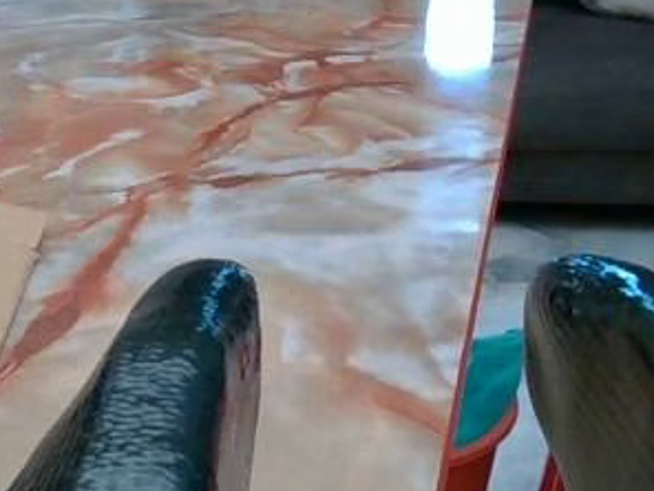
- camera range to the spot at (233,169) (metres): 0.420
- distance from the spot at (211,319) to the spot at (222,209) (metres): 0.304
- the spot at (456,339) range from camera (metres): 0.281
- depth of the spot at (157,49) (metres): 0.652
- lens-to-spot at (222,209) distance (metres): 0.379
